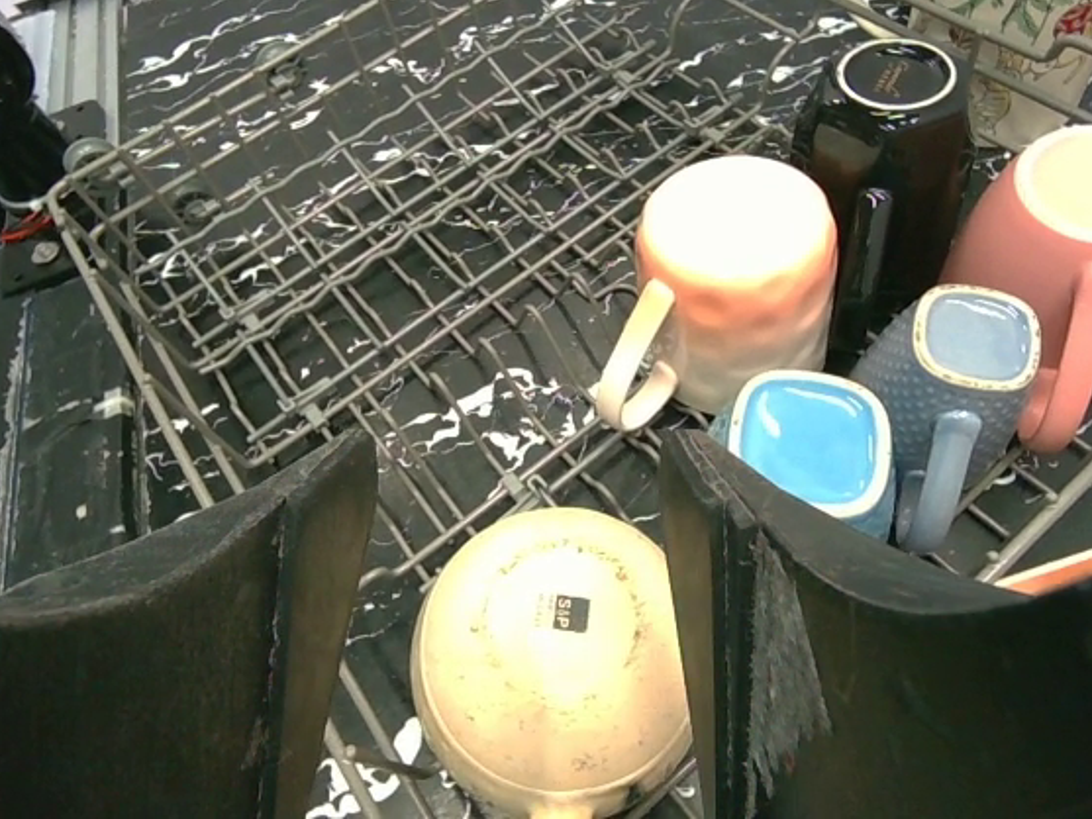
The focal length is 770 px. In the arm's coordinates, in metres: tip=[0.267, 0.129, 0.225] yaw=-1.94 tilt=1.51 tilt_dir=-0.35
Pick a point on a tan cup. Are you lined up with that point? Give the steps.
Tan cup: pixel (547, 682)
Going straight down, the gripper lands at: (584, 613)
Offset right in the picture ~ -0.011 m
Offset up in the picture ~ -0.019 m
Picture right, in the arm's axes = (cos(yaw), sin(yaw)) = (cos(-1.94), sin(-1.94)) = (-0.361, -0.933)
Picture up, in the arm's axes = (-sin(yaw), cos(yaw)) = (0.933, -0.361)
Move = offset right * picture right + offset up * picture up = -0.011 * (-0.361, -0.933) + (-0.019) * (0.933, -0.361) = (-0.014, 0.017) m
Target = tip + move = (0.267, 0.129) + (-0.014, 0.017) = (0.253, 0.146) m
Distance to move = sqrt((-0.014)**2 + 0.017**2) = 0.022 m
Lined up (within 0.02 m)? 0.022 >= 0.02, so no
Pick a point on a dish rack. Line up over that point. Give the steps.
Dish rack: pixel (377, 236)
Going straight down, the gripper lands at: (584, 613)
Offset right in the picture ~ -0.135 m
Offset up in the picture ~ 0.276 m
Picture right, in the arm's axes = (cos(yaw), sin(yaw)) = (cos(-1.94), sin(-1.94)) = (-0.361, -0.933)
Picture up, in the arm's axes = (-sin(yaw), cos(yaw)) = (0.933, -0.361)
Move = offset right * picture right + offset up * picture up = -0.135 * (-0.361, -0.933) + 0.276 * (0.933, -0.361) = (0.306, 0.026) m
Target = tip + move = (0.267, 0.129) + (0.306, 0.026) = (0.573, 0.155) m
Distance to move = sqrt(0.306**2 + 0.026**2) = 0.307 m
Lined up already (within 0.02 m)? 0.307 >= 0.02, so no
